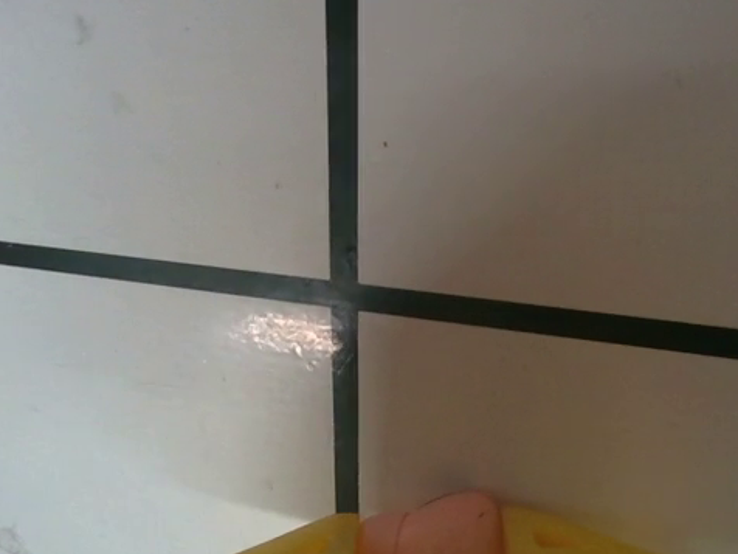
[request] Can you tell me which is farther away, pixel (44, 542) or pixel (143, 390)? Tell me briefly.
[reply] I'd go with pixel (44, 542).
[request] What is the distance between the camera and pixel (242, 221) in inches? Tell me briefly.
[reply] Around 3.4 inches.
[request] Camera-to-pixel (374, 191) range in inches? Tell me briefly.
[reply] Around 3.1 inches.
[request] distance from camera to pixel (619, 72) in inches? Tell me briefly.
[reply] Somewhere near 2.6 inches.
[request] I want to know how far pixel (242, 221) is from pixel (44, 542). Answer in inches. Tell me briefly.
[reply] Roughly 3.4 inches.
[request] What distance is pixel (410, 390) from the camera at in inches? Tell me briefly.
[reply] I'd estimate 3.4 inches.
[request] Depth estimate for pixel (86, 154), please. Answer in inches. Tell me briefly.
[reply] Depth: 3.6 inches.
[request] How far do you reckon pixel (410, 390) is from pixel (374, 191) in inches? Tell me briefly.
[reply] Just about 1.1 inches.
